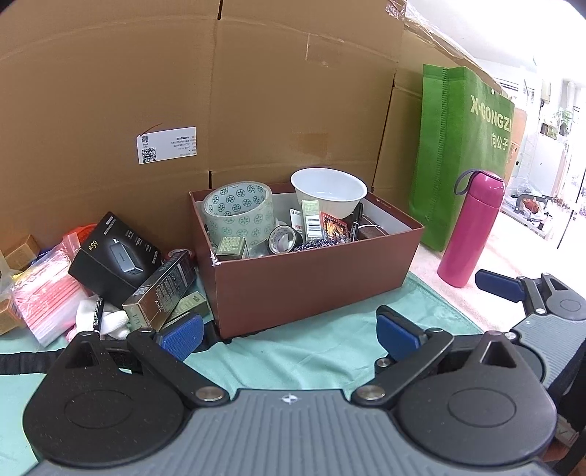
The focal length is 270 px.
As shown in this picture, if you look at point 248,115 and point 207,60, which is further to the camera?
point 248,115

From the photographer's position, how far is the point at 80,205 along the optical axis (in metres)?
0.29

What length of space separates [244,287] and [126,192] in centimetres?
22.2

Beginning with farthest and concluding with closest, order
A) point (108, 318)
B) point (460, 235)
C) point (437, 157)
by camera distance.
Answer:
point (437, 157)
point (460, 235)
point (108, 318)

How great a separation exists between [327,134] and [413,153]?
0.25 metres

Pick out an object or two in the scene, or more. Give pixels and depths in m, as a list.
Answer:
- teal cloth (311, 355): 0.275 m
- gold carton (161, 293): 0.268 m

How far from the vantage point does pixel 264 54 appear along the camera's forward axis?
302 millimetres

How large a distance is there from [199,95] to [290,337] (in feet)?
1.06

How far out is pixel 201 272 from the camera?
33.8 cm

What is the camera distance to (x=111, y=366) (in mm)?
63

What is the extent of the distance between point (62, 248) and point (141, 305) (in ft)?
0.55

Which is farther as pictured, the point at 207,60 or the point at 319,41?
the point at 319,41

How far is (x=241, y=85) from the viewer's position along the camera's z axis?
31.6 centimetres

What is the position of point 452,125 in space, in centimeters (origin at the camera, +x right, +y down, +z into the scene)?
(30.0, -22.7, 39.9)

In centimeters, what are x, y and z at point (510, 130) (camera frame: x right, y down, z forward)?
(54.6, -29.1, 45.9)

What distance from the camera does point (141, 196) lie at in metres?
0.34

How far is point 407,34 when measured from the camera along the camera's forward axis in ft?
1.22

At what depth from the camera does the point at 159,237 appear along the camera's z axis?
15.01 inches
